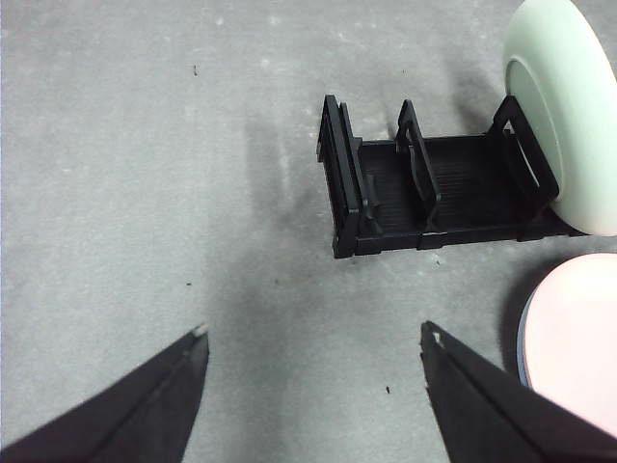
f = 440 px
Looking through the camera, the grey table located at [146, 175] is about 0.413 meters away.
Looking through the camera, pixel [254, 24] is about 0.527 meters away.
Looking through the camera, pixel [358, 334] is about 0.357 meters away.
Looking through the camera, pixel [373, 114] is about 0.473 meters away.
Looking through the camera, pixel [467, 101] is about 0.494 meters away.
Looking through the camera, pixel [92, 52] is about 0.483 meters away.
